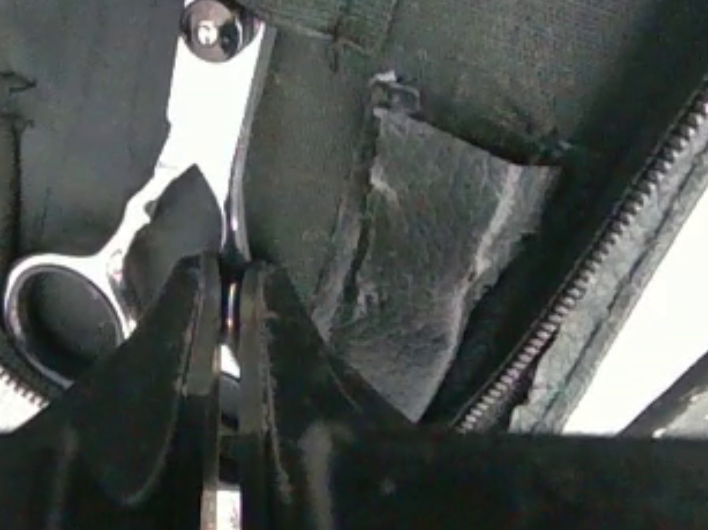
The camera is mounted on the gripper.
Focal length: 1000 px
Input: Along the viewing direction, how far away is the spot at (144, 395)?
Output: 9.1 cm
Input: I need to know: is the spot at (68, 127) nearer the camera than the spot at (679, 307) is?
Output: Yes
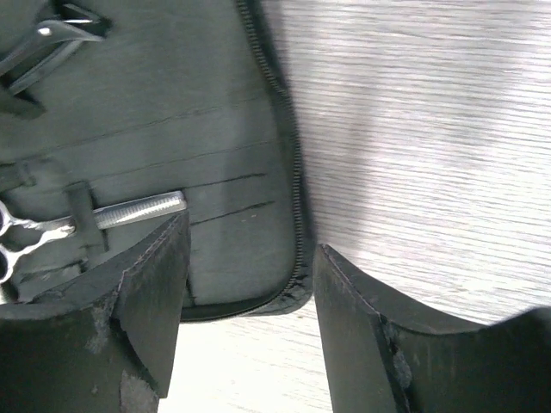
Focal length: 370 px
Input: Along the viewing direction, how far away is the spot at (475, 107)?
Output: 16.0 cm
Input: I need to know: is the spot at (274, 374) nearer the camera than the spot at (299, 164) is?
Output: No
